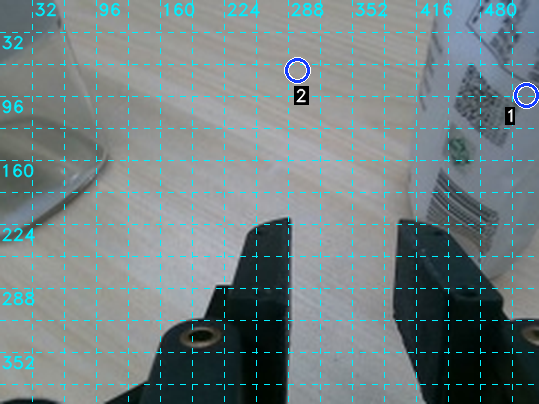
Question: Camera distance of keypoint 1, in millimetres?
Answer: It's roughly 116 millimeters from the lens.

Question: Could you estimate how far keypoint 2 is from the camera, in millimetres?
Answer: Its depth is about 278 millimeters.

